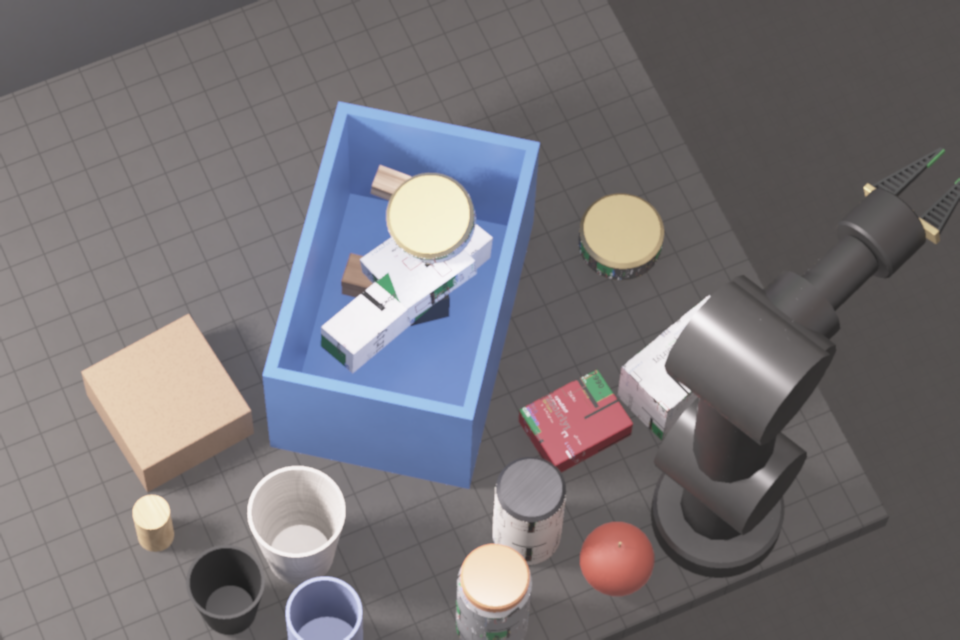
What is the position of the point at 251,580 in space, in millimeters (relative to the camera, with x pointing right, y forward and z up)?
(-217, 2846, -247)

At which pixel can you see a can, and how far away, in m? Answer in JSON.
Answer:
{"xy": [529, 508], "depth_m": 2.790}

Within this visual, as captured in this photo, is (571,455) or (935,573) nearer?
(571,455)

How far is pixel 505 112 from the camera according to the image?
3.11 m

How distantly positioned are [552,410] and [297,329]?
265 mm

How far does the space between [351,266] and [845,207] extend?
3.303 feet

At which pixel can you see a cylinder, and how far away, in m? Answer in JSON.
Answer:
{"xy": [153, 523], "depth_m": 2.842}

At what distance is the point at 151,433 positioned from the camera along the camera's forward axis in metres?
2.88

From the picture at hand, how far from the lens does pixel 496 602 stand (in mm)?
2734

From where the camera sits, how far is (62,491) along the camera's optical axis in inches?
114.92

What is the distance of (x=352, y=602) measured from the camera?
2791mm

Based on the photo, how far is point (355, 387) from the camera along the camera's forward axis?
2.79 meters

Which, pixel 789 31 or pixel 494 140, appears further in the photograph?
pixel 789 31

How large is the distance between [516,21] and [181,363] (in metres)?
0.54

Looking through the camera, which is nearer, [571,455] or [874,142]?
[571,455]

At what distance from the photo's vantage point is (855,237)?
270.5 centimetres

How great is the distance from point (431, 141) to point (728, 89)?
102.2 centimetres

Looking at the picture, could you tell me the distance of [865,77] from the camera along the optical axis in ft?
12.73

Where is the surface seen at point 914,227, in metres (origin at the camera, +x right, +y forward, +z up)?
(0.391, 2.700, 0.083)
